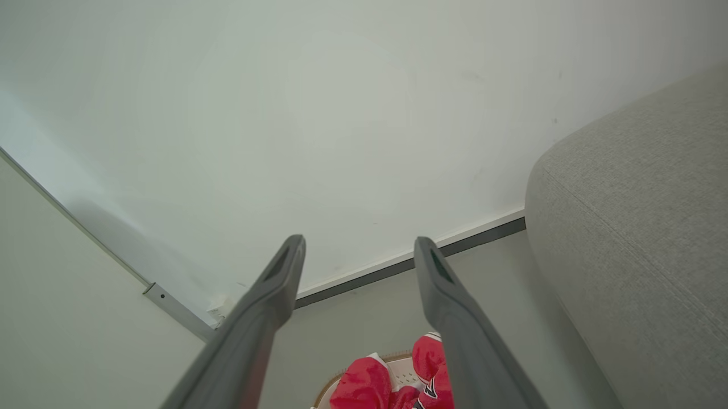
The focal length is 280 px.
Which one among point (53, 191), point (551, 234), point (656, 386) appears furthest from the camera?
point (53, 191)

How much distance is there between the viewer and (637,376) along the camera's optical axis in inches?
9.14

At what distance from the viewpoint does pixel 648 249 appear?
22.5 cm

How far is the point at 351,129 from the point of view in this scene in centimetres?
64.5

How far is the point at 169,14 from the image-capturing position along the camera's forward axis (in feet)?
1.798

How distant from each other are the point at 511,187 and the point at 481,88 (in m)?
0.252

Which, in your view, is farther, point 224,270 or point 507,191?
point 224,270

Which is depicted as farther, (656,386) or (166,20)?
(166,20)

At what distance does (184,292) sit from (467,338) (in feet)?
4.025

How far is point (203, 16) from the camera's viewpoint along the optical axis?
21.49 inches

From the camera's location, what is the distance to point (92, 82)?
0.638 m

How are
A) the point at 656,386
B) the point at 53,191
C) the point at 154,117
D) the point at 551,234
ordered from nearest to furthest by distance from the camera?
the point at 656,386
the point at 551,234
the point at 154,117
the point at 53,191

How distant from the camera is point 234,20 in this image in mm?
546

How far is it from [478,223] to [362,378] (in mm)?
500

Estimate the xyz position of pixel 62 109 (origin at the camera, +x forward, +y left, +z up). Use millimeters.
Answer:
(682, 787, 308)

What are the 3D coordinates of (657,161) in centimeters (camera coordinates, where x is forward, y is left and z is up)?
(25.7, -28.8, 6.4)

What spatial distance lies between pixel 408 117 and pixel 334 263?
489mm

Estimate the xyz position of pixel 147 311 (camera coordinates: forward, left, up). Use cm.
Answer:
(79.5, 63.3, -25.0)

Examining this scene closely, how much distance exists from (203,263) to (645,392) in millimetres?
1072

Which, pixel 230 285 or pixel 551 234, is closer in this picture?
pixel 551 234

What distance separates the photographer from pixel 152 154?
28.97 inches

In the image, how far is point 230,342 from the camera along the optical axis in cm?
6.5

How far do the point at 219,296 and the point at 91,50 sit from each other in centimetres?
80.3
